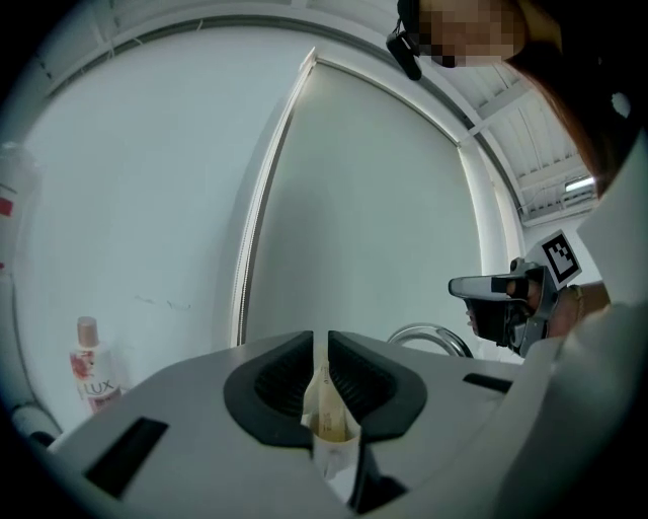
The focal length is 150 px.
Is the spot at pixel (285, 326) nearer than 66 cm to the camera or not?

Yes.

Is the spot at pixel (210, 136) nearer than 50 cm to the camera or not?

Yes.

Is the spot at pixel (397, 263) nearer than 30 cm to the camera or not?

No.

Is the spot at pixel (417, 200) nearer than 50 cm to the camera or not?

No.

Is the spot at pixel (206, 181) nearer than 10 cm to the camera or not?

No.

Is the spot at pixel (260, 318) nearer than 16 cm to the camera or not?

No.

